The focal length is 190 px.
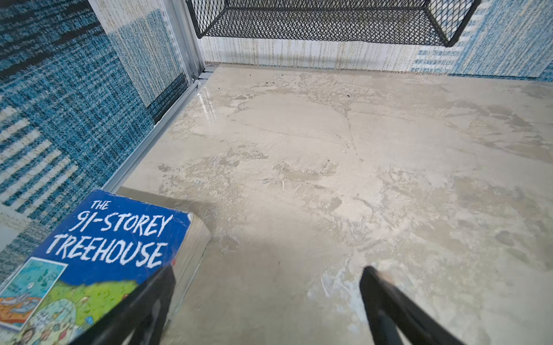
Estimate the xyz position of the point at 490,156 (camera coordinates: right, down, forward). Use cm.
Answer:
(25.5, -1.1, 22.0)

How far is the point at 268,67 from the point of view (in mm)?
388

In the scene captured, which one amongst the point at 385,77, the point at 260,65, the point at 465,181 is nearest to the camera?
the point at 465,181

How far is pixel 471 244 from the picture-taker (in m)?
0.164

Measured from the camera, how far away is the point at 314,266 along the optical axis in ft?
0.530

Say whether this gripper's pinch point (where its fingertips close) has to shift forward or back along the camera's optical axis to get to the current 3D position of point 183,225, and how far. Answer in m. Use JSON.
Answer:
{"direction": "forward", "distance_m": 0.053}

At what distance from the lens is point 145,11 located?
1.052ft

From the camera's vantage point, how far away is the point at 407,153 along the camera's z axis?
0.230 m

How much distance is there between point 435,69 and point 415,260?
14.26 inches

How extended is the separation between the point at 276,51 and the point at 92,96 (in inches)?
12.26

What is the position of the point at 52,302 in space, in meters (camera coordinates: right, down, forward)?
(-0.146, 0.087, 0.132)

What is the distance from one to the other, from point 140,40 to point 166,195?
0.876 feet

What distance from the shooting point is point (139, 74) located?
327 mm

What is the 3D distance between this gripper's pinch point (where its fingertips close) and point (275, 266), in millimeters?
75

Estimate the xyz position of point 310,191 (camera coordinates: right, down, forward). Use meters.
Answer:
(0.047, 0.025, 0.206)

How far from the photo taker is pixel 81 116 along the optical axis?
25.0cm

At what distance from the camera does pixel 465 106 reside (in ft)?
0.910

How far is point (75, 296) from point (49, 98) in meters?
0.211

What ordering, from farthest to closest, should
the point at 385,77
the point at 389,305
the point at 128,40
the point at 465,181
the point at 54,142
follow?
1. the point at 385,77
2. the point at 128,40
3. the point at 54,142
4. the point at 465,181
5. the point at 389,305

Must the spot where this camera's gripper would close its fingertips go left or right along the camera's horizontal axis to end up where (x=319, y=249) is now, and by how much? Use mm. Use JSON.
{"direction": "right", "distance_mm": 48}

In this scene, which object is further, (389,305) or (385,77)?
(385,77)

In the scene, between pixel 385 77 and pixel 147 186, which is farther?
pixel 385 77

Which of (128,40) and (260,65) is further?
(260,65)

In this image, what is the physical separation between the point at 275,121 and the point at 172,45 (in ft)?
0.933

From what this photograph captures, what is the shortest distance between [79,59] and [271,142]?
25.8 cm

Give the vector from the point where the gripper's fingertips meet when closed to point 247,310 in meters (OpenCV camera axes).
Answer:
(-0.013, 0.050, 0.051)

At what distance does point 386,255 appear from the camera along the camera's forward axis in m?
0.163
